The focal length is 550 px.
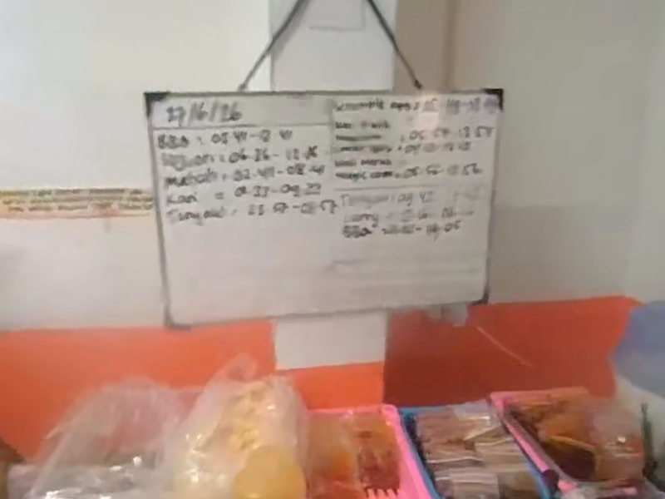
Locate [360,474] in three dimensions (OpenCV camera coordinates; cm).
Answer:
(4.7, 37.8, 91.7)

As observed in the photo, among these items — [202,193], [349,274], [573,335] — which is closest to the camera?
[202,193]

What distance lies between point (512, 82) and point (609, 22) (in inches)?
7.20

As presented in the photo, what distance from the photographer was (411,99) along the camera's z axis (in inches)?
35.71

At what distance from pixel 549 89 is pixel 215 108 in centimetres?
57.4

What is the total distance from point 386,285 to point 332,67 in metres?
0.392

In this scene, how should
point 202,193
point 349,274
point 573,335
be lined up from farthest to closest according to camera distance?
1. point 573,335
2. point 349,274
3. point 202,193

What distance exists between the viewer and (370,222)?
963mm

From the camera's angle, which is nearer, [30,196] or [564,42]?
[564,42]

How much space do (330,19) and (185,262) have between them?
0.452m

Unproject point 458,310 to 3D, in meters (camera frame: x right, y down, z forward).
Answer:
(0.265, 0.129, 1.149)

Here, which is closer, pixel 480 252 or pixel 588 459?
pixel 588 459

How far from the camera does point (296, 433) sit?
0.854 m

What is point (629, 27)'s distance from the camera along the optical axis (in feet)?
2.857

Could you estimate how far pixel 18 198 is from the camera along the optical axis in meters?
1.019

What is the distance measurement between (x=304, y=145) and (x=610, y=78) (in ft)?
1.705

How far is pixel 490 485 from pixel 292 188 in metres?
0.570

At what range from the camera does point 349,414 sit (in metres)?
1.004

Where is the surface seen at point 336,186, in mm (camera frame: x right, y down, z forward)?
(6, -107, 928)

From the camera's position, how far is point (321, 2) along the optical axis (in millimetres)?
842

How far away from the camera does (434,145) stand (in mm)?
941

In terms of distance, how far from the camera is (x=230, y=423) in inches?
35.43

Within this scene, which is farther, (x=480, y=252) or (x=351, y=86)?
(x=480, y=252)
